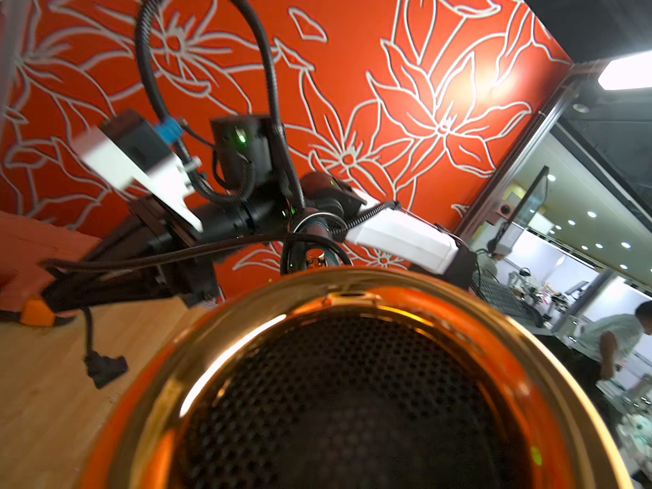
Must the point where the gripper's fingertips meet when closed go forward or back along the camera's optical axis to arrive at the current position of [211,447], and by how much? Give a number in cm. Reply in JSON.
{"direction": "back", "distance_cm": 2.7}

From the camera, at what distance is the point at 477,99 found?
62.3 centimetres

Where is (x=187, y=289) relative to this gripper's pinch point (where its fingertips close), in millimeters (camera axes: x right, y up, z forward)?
(-136, 10, 171)

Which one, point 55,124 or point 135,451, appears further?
point 55,124

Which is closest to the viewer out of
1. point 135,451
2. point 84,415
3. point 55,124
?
point 135,451

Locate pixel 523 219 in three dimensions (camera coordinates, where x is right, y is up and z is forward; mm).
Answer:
(510, 60, 660)

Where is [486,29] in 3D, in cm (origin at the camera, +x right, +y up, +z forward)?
(36.0, 45.0, 56.7)

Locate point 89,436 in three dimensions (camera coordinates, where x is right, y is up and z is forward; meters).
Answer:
(-0.312, -0.239, 0.405)

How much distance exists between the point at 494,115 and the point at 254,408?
2.602 feet

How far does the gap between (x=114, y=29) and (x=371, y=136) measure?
0.539 m

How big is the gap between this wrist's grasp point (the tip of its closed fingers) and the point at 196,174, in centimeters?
21.0

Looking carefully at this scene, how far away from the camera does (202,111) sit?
61.2 centimetres

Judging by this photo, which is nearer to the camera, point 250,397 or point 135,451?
point 135,451

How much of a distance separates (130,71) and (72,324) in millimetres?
457

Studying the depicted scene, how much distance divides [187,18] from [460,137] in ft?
2.090

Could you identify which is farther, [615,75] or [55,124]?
[55,124]

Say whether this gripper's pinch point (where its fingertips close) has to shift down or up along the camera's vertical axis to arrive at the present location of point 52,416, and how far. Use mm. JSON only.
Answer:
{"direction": "down", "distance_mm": 164}

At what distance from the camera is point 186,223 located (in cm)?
25.6

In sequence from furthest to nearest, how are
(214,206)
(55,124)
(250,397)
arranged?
(55,124) → (214,206) → (250,397)

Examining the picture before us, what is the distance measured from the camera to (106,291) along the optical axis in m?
0.245

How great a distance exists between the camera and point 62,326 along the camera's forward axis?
0.501 m

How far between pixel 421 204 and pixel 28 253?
2.602 ft

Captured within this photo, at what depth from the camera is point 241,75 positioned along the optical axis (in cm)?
58.8

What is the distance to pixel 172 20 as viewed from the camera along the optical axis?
549mm

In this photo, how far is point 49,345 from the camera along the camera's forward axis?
1.541ft

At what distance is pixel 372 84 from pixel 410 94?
9.5cm

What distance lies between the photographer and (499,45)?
0.580m
